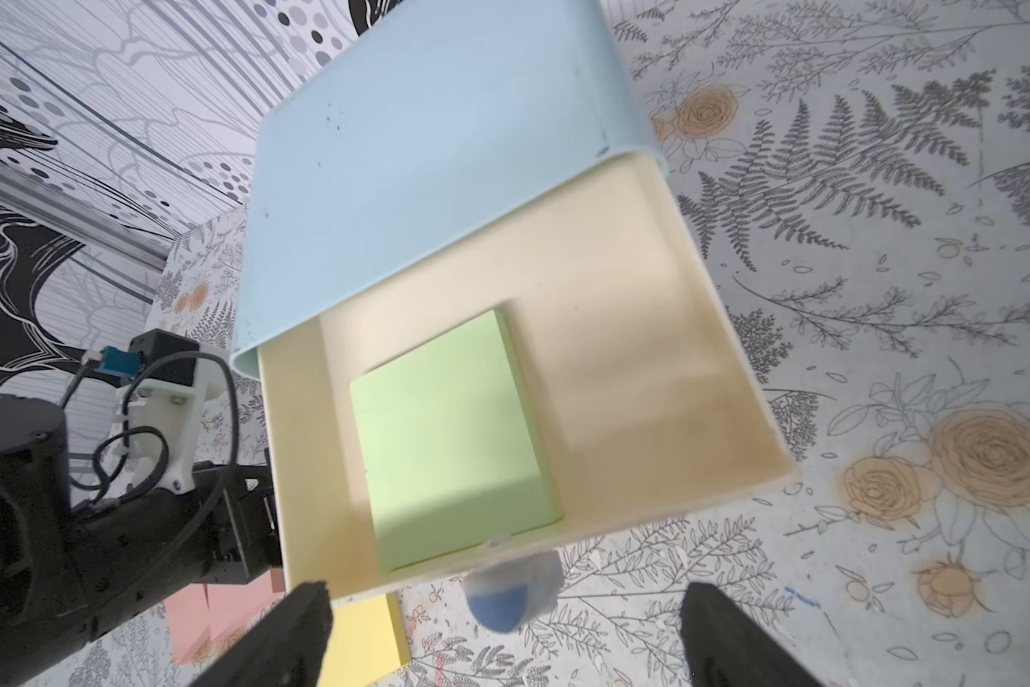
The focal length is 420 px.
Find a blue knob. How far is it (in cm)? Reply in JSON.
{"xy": [499, 602], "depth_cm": 12.1}
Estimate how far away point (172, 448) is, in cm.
25.4
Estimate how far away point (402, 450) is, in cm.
17.0
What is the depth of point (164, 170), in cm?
52.7
